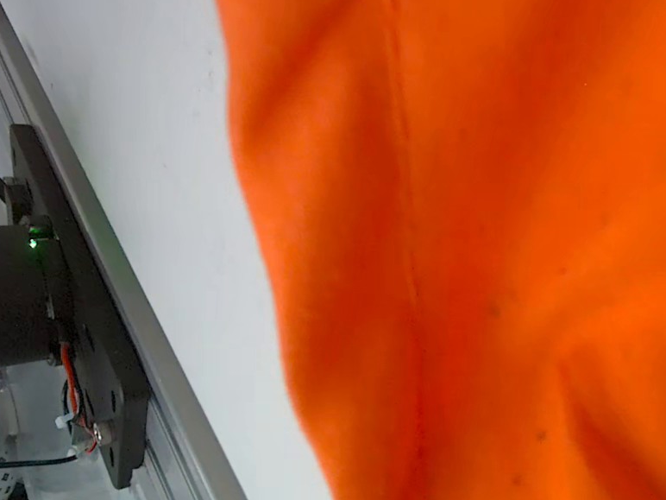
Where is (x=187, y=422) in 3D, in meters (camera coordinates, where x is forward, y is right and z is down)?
(0.220, -0.050, 0.059)

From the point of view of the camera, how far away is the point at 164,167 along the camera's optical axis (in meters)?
0.208

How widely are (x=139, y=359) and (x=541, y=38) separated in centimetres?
23.2

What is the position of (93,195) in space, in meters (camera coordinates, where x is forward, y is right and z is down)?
(0.304, -0.103, -0.020)

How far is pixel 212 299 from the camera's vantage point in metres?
0.186

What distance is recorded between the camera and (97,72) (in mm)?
255

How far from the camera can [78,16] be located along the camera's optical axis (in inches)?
10.52

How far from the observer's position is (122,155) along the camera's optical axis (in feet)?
0.798

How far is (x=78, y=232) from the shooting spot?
12.12 inches

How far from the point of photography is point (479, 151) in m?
0.060

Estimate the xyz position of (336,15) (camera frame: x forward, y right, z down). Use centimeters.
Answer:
(7.1, 0.1, -2.4)

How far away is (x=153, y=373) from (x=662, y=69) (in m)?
0.223

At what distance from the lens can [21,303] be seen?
295 millimetres

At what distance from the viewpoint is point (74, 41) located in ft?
0.903

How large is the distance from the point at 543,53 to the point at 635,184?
0.57 inches
